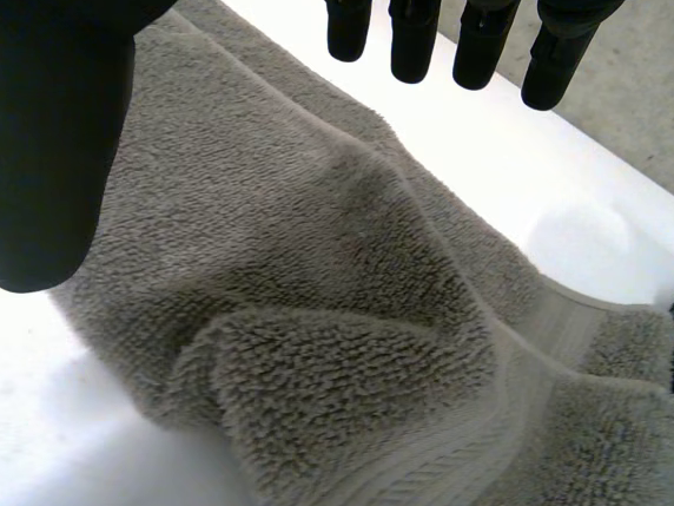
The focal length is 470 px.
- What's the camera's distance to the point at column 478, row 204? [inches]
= 12.4
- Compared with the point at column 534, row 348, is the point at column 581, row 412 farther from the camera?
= No.
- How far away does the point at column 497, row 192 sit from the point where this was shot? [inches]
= 13.4
